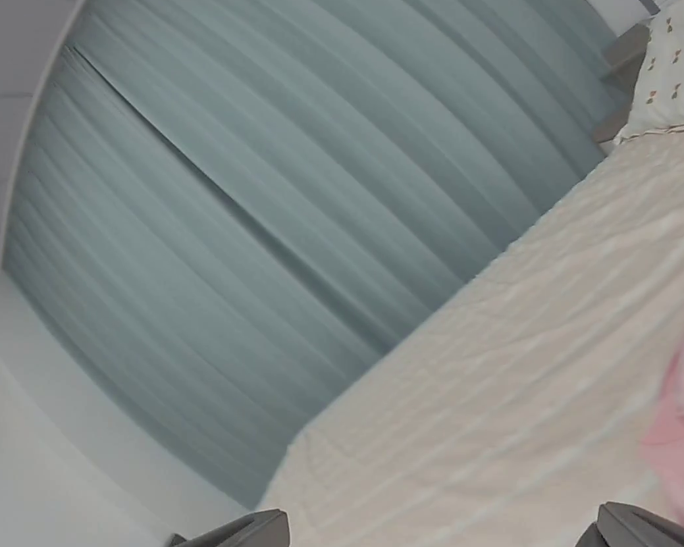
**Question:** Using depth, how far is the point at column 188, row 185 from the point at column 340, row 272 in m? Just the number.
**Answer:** 0.82

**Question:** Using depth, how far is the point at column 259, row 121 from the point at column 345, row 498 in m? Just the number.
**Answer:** 1.40

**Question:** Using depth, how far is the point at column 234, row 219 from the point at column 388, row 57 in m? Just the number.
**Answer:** 0.91

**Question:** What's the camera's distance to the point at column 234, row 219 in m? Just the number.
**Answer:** 1.56

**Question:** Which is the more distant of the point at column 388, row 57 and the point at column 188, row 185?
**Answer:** point at column 188, row 185

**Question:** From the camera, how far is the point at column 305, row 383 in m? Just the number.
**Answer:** 1.69

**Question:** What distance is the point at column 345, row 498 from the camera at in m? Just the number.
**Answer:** 0.56

